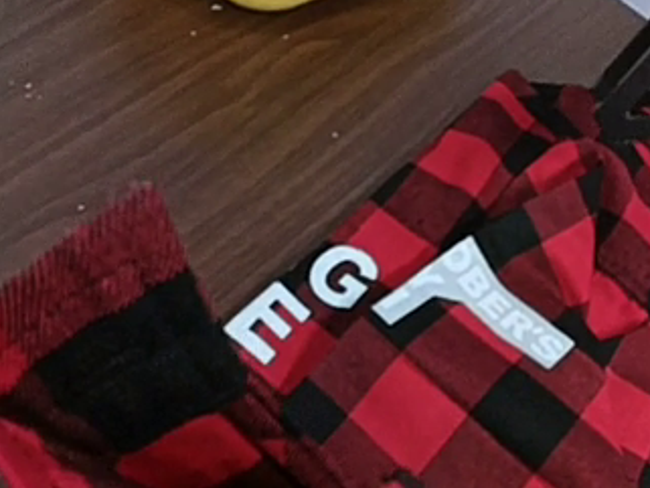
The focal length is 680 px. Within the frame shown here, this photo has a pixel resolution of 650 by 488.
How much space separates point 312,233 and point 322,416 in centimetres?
10.7

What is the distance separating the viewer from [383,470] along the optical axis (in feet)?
0.880

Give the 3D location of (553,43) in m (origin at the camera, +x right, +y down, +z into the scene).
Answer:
(0.172, -0.160, 0.497)

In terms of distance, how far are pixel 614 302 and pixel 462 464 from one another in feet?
0.482

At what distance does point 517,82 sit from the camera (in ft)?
1.374

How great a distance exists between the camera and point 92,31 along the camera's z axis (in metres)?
0.414

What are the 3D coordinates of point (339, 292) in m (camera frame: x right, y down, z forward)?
(0.007, 0.023, 0.325)

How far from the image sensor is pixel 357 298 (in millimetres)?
326

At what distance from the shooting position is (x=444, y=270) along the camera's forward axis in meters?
0.323

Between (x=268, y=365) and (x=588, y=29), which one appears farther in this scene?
(x=588, y=29)

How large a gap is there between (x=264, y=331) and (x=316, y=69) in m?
0.192

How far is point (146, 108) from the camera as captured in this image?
384 millimetres

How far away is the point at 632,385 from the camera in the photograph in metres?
0.318

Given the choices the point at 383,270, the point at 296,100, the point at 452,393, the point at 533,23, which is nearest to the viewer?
the point at 452,393

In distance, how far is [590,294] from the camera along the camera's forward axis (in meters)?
0.344

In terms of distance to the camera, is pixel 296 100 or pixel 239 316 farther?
pixel 296 100

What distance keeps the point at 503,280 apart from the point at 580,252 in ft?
0.159

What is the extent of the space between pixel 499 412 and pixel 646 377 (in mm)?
105

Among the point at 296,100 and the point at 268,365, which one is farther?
the point at 296,100

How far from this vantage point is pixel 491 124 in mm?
391

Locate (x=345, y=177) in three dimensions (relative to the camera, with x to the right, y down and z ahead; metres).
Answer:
(0.011, -0.037, 0.378)

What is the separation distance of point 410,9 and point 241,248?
0.246 meters

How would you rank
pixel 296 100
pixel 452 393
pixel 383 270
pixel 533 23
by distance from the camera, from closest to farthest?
pixel 452 393 < pixel 383 270 < pixel 296 100 < pixel 533 23
